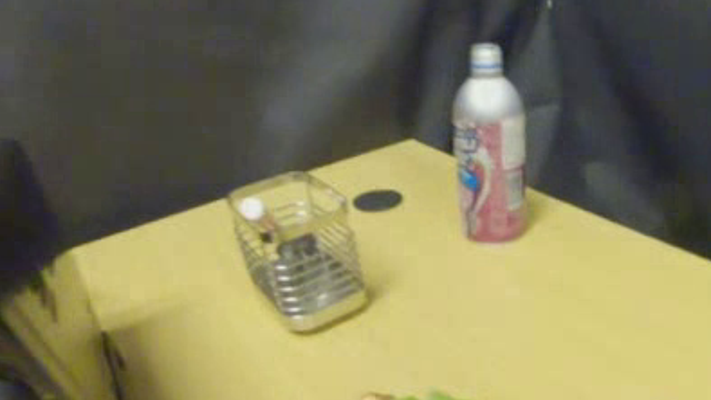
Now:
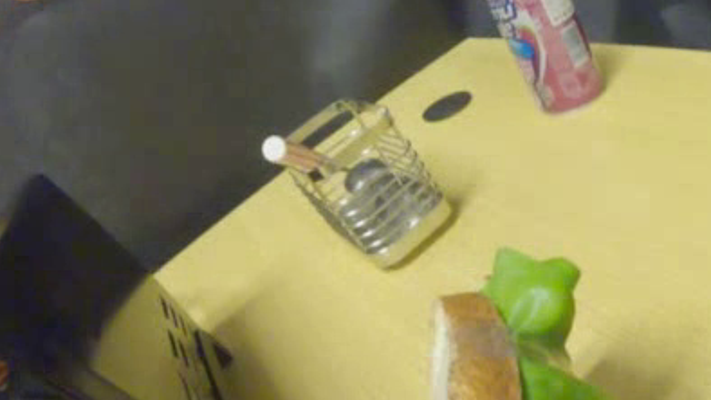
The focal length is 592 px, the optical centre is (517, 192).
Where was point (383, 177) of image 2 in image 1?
[309, 249]
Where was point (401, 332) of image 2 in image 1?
[306, 397]
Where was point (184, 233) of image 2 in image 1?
[90, 229]
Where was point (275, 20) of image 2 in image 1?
[251, 64]
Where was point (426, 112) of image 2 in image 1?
[358, 200]
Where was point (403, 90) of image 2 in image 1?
[339, 170]
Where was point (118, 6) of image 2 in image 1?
out of view
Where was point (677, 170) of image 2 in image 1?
[567, 316]
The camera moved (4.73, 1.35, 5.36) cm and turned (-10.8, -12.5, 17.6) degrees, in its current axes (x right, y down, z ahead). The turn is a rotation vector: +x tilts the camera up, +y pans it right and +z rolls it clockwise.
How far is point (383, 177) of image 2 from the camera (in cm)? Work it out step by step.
Same point in image 1: (309, 249)
Lens distortion: too large to triangulate
Depth ≈ 40.1 cm
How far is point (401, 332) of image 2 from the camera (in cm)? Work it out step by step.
Same point in image 1: (306, 397)
Lens distortion: too large to triangulate
Depth ≈ 35.7 cm
